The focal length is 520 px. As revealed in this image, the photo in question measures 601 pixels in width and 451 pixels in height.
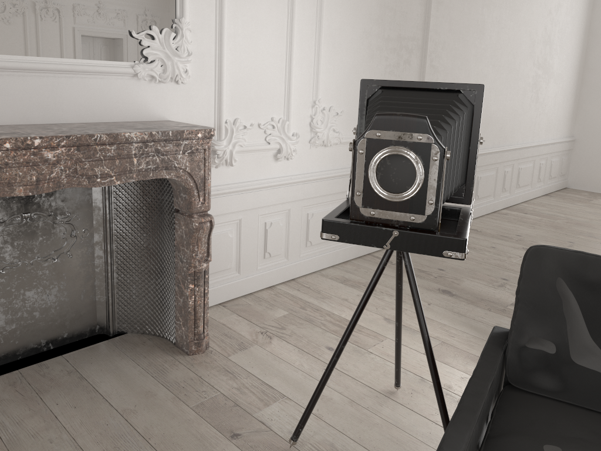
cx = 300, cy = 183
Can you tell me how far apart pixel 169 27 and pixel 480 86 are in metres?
1.75

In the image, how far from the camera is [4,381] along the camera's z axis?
2.53 m

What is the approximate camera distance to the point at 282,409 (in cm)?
242

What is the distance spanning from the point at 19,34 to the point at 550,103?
22.2 ft

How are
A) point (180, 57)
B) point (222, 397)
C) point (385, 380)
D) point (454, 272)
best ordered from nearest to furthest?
point (222, 397) → point (385, 380) → point (180, 57) → point (454, 272)

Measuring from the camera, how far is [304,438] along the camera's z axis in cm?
223

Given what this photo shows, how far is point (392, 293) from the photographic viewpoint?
149 inches

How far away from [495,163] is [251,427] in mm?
4863

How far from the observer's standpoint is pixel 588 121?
7.97 m

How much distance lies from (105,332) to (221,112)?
1476mm

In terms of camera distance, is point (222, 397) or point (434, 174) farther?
point (222, 397)

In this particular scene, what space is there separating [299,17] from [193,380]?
241 centimetres

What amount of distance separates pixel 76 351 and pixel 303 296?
151cm

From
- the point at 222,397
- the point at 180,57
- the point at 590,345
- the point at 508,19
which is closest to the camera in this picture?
the point at 590,345

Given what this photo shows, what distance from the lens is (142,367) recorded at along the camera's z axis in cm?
270

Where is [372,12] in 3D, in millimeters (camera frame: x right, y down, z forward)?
(573, -1370, 4136)

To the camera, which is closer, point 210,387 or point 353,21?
point 210,387

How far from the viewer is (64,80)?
255 centimetres

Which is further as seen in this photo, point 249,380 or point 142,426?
point 249,380

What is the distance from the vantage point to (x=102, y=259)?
9.67ft

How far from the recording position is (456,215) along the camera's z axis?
2171mm

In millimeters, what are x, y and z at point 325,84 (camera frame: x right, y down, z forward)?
(187, -747, 3891)

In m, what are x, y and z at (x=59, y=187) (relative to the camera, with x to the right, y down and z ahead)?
(-1.01, 0.02, 2.17)
